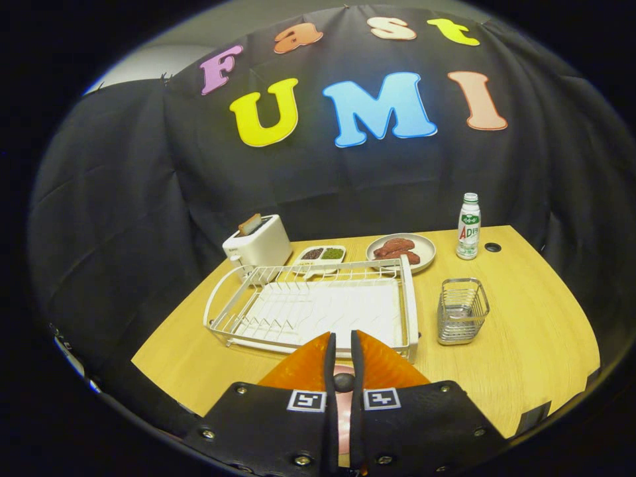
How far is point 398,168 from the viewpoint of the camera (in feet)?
2.172

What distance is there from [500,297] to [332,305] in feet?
1.270

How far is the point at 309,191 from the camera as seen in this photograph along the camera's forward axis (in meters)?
0.795

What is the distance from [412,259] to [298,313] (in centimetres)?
33.8

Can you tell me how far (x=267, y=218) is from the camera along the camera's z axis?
742 millimetres

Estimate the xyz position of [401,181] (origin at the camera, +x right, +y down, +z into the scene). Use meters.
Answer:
(0.281, -0.226, 0.681)

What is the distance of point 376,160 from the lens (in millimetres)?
673

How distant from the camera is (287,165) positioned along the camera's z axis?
2.521 ft

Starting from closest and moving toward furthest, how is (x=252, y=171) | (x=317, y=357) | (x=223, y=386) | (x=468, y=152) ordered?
(x=317, y=357)
(x=223, y=386)
(x=468, y=152)
(x=252, y=171)

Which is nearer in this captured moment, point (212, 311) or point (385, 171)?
point (212, 311)

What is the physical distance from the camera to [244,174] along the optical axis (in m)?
0.827

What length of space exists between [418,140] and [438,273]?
1.612 ft

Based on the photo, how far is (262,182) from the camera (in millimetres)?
825

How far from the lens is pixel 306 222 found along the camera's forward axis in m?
0.861

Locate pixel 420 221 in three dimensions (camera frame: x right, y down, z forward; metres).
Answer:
(0.368, -0.074, 0.724)

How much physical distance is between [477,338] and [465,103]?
790mm

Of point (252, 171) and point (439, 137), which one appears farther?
point (252, 171)

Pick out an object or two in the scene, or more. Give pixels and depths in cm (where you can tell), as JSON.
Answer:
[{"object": "white wire dish rack", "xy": [409, 298]}, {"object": "white bottle", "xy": [468, 226], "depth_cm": 45.3}, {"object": "metal wire basket", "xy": [462, 311]}, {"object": "wooden table", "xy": [531, 344]}, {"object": "white toaster", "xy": [258, 244], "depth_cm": 60.1}, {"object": "small divided dish", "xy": [320, 254], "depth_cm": 71.0}]
